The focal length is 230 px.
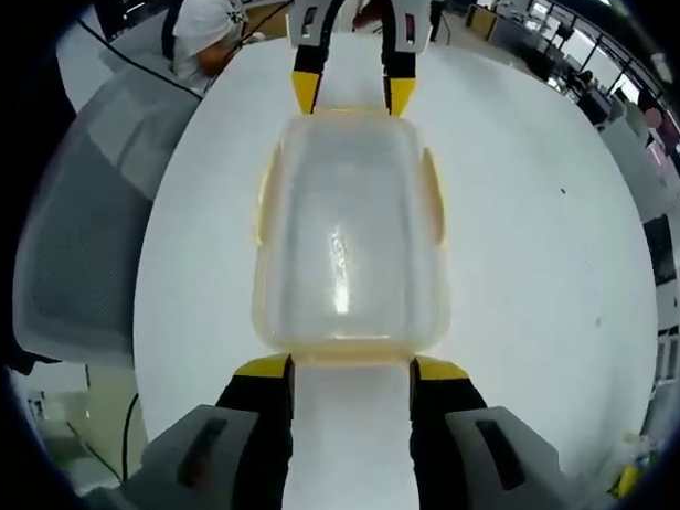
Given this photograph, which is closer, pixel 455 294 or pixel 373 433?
pixel 373 433

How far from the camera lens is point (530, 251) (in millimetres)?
199

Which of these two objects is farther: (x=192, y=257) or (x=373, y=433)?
(x=192, y=257)

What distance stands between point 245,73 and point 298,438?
1.788ft

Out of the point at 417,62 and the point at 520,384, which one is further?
the point at 417,62

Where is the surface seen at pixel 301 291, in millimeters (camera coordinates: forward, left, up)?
(174, 29, -28)

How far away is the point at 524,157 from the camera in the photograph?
24.6 cm

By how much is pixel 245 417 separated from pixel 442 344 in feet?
0.549

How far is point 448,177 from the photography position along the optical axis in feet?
0.743

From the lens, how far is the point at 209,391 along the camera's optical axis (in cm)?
16.2

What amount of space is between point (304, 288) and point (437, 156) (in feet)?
0.676

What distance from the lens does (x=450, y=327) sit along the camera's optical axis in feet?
0.586

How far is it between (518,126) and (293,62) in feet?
1.386

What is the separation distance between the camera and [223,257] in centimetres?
20.1

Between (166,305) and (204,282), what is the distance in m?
0.057

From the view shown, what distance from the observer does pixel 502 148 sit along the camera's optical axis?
0.813ft

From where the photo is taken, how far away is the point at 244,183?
227 millimetres

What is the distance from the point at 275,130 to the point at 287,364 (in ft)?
0.854

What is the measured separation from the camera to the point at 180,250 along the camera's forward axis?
205 millimetres

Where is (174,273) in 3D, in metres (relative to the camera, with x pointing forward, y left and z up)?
(0.197, 0.170, -0.018)

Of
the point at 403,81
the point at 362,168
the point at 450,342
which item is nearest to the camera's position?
the point at 403,81

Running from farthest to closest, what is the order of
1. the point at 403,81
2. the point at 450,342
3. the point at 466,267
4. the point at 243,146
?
the point at 243,146, the point at 466,267, the point at 450,342, the point at 403,81

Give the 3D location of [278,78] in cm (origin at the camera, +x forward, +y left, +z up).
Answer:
(29.8, 10.4, 29.2)
